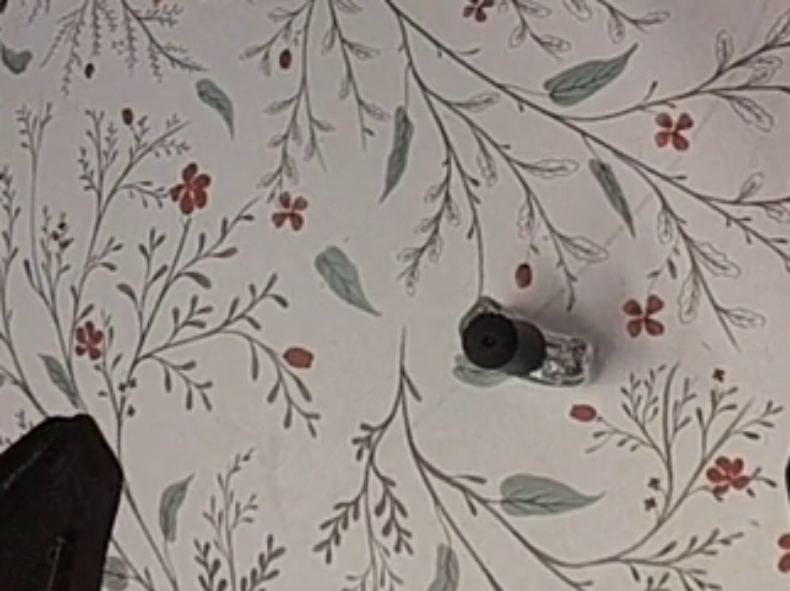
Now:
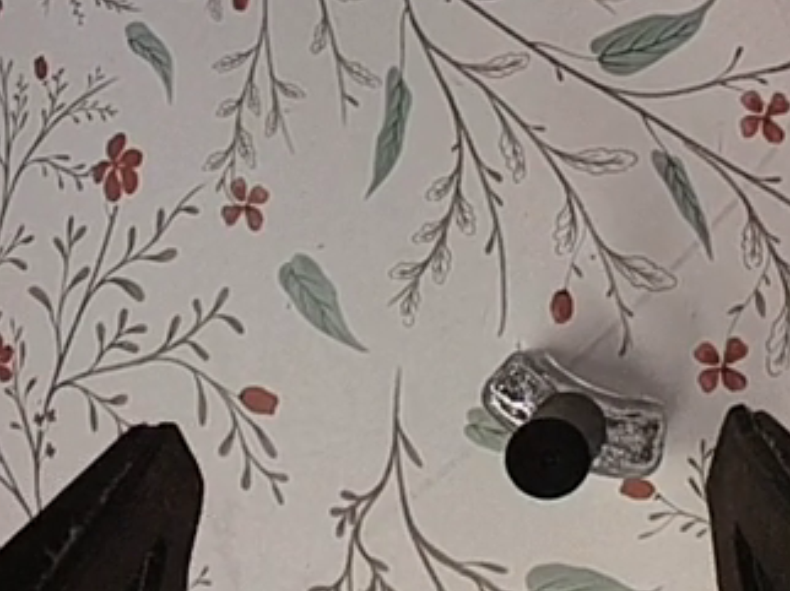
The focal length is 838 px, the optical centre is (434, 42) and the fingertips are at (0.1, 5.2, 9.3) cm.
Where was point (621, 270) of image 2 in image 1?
[567, 248]
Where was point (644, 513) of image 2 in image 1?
[588, 432]
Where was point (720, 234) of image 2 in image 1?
[640, 218]
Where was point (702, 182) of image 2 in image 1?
[627, 181]
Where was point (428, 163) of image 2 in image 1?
[425, 175]
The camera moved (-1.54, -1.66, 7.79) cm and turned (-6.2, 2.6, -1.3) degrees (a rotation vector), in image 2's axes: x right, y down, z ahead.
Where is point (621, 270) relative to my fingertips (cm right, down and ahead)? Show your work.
Match in image 1: (567, 248)
Lens distortion: small
Corrected for the turn = (567, 248) rotated by (6.2, -2.6, 1.3) degrees = (522, 155)
Parallax in y = 155 - 270 = -115 px
Pixels from centre = 155 - 42 = 113 px
Depth = (focal length * move down - pixels from centre * move ahead) / parallax = (838 * (-1.66) - 113 * 7.79) / (-115) = (-1391.08 - 880.27) / (-115) = -2271.35 / (-115) = 19.8 cm
Right of the camera ≈ 4.6 cm
Down from the camera ≈ 5.6 cm
From the fingertips = (right, down, depth) - fingertips = (4.6, 5.6, 19.8) - (0.1, 5.2, 9.3) = (4.5, 0.4, 10.5) cm
Is that point where the fingertips would close? no
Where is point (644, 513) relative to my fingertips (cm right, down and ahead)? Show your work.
Match in image 1: (588, 432)
Lens distortion: too large to triangulate
Estimated depth ≈ 17.4 cm
Right of the camera ≈ 5.0 cm
Down from the camera ≈ 11.3 cm
From the fingertips = (right, down, depth) - fingertips = (5.0, 11.3, 17.4) - (0.1, 5.2, 9.3) = (4.9, 6.1, 8.1) cm
Is that point where the fingertips would close? no
